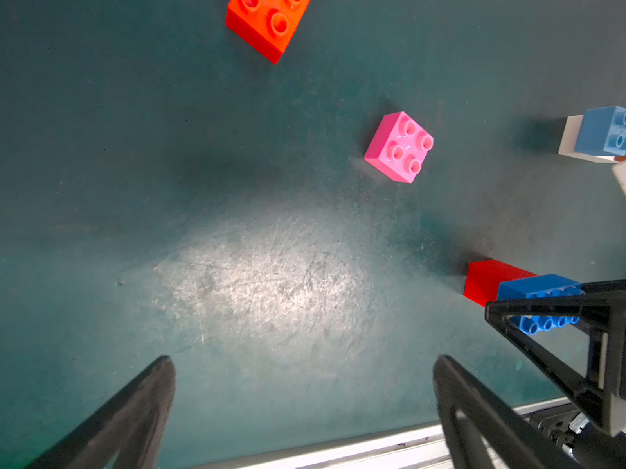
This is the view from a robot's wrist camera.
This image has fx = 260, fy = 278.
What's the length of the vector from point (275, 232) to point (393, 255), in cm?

9.5 cm

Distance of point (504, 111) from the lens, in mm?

213 mm

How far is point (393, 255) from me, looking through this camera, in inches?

8.1 in

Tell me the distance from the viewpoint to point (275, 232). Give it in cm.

16.8 cm

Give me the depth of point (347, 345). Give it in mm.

209 mm

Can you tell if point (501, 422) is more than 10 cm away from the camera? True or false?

false

